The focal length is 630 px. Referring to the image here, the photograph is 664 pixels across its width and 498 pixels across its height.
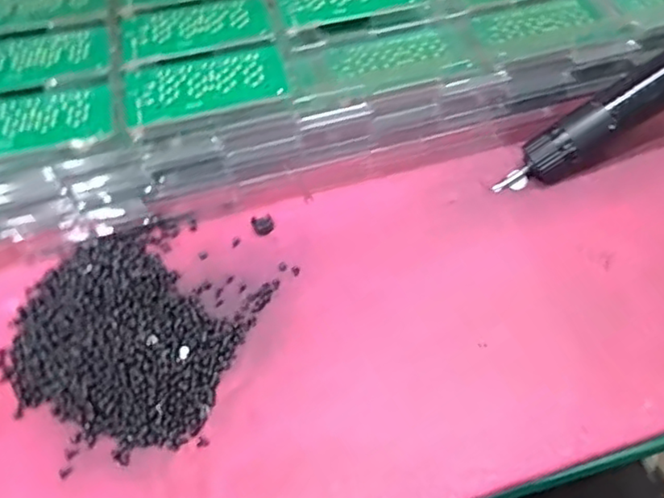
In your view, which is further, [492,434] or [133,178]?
[133,178]

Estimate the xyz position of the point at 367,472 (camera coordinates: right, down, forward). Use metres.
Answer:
(0.022, 0.122, 0.353)

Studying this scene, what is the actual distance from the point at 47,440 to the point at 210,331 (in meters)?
0.104

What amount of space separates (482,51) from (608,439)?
280 millimetres

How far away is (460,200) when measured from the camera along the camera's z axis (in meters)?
0.442

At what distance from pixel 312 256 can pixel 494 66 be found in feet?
0.623

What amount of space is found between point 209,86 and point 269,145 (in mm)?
59

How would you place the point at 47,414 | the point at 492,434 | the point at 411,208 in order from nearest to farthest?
the point at 492,434
the point at 47,414
the point at 411,208

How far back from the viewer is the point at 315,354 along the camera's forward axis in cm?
39.4

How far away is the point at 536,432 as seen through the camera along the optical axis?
351mm

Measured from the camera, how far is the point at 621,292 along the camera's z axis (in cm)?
38.8

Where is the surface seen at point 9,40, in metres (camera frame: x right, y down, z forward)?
(-0.231, -0.153, 0.483)

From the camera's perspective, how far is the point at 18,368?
1.338 ft

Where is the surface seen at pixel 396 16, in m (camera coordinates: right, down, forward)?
(0.051, -0.178, 0.470)

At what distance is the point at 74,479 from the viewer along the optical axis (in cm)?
37.3

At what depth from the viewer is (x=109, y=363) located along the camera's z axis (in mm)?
391

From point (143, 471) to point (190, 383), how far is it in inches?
2.01

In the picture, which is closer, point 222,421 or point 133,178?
point 222,421

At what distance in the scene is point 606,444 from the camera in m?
0.340

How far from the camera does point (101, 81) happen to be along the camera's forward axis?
1.476 ft

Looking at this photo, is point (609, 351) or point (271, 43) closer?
point (609, 351)

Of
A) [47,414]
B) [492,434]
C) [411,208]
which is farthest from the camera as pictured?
[411,208]
